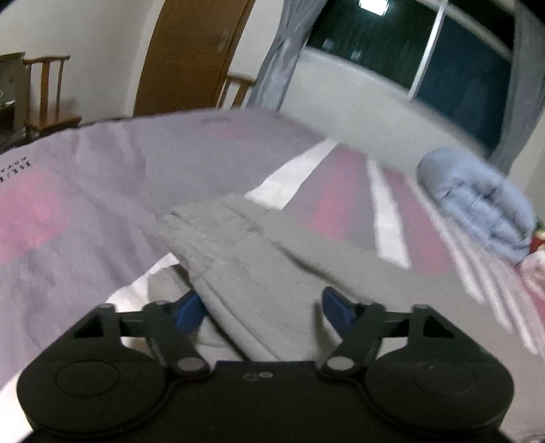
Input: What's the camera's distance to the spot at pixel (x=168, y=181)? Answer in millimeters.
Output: Depth: 298 mm.
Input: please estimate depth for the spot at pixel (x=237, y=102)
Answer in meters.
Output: 1.610 m from the camera.
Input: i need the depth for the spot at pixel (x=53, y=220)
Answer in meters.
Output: It's 0.171 m away.
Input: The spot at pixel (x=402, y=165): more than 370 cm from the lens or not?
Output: no
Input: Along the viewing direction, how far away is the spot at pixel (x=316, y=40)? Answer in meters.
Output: Approximately 1.380 m.
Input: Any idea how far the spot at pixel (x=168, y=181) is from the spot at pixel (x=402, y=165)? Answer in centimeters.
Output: I'd say 168.1 cm.
